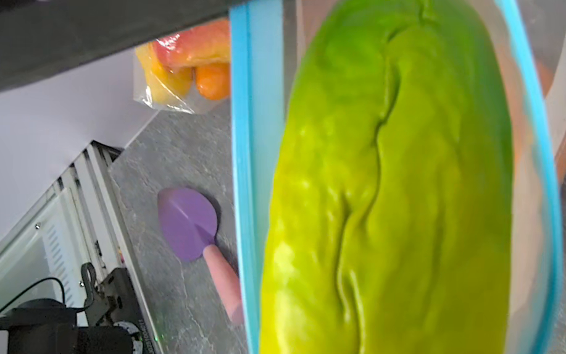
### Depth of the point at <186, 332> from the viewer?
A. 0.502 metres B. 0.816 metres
A.

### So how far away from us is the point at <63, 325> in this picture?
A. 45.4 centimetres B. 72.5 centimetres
A.

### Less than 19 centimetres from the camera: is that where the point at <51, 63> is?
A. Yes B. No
A.

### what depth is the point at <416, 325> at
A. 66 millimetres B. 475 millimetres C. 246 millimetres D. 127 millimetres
A.

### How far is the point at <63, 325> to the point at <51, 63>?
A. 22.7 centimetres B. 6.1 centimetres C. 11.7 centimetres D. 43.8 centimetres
D.

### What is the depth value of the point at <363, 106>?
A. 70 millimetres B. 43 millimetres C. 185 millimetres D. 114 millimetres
A.

